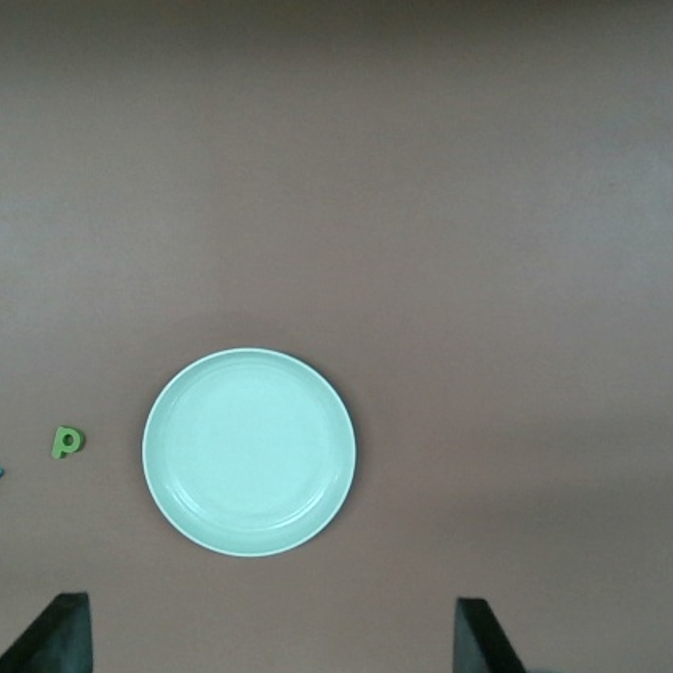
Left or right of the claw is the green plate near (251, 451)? Left
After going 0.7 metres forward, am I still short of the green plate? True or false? False
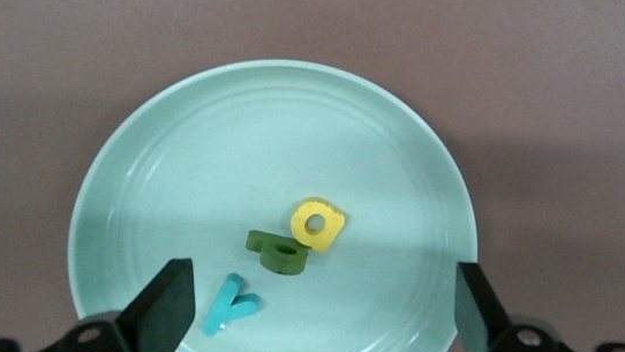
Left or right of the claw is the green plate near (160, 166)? Left
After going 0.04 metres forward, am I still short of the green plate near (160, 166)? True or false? True
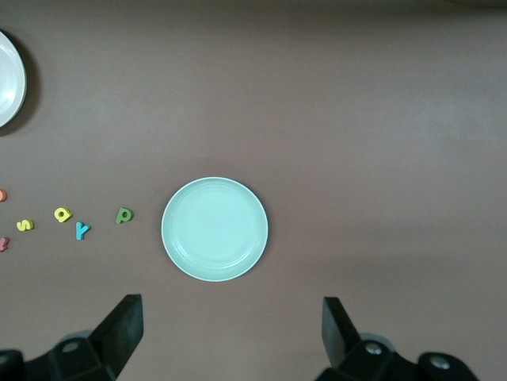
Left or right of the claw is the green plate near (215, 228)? Left
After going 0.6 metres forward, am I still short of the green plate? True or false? False
